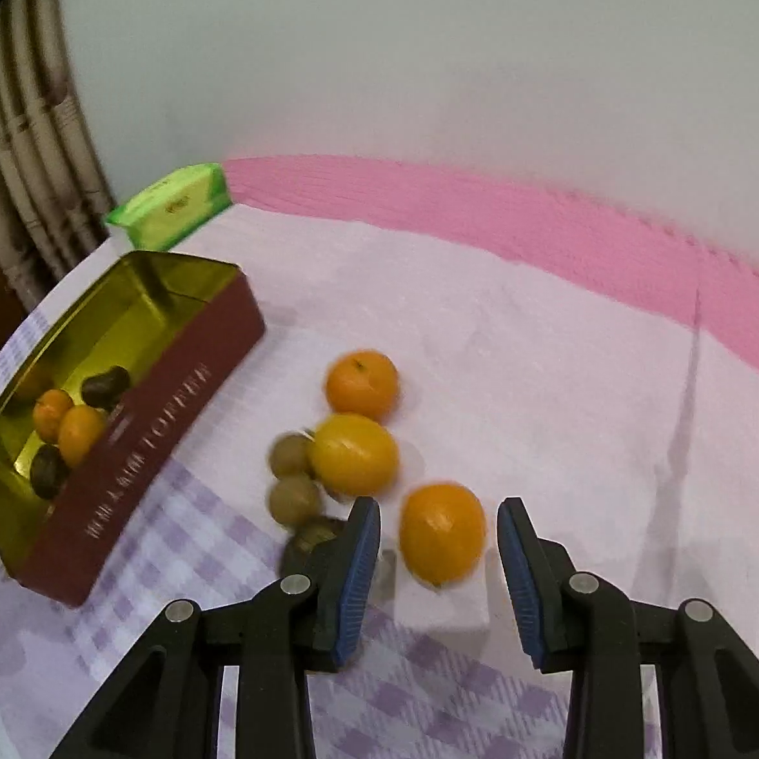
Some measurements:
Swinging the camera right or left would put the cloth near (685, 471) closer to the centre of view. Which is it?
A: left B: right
B
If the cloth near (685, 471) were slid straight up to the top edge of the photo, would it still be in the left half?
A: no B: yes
A
